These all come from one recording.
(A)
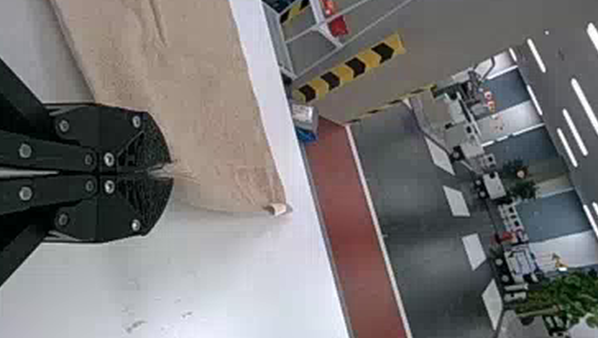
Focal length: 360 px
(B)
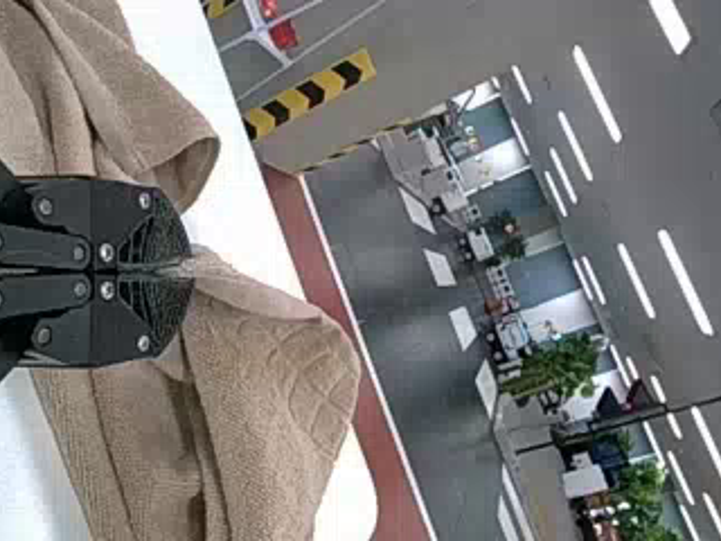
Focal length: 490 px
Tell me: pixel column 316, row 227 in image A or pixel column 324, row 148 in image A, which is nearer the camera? pixel column 316, row 227 in image A
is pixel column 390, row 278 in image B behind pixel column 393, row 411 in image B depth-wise yes
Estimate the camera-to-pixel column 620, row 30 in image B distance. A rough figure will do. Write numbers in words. four hundred fifty centimetres
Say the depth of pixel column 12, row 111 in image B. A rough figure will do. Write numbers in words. twenty-six centimetres
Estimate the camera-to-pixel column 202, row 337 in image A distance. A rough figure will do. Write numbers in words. thirty-one centimetres
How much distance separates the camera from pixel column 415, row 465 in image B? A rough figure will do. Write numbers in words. three hundred fifteen centimetres
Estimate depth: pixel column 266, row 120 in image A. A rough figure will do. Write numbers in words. fifty-three centimetres
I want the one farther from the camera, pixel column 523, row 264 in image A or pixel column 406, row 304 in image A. pixel column 523, row 264 in image A
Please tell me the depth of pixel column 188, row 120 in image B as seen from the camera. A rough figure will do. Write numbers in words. thirty-two centimetres
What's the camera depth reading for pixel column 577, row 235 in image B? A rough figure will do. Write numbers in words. one thousand four centimetres
